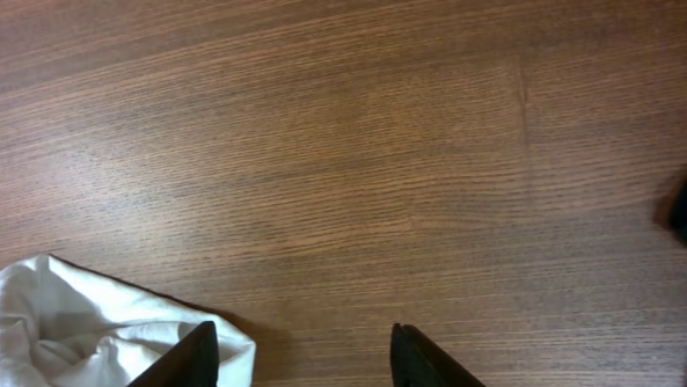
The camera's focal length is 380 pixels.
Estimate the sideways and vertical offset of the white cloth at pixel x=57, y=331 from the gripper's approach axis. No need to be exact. left: 7 in and down: 5 in
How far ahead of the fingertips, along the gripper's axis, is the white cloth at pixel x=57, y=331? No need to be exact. 5 in
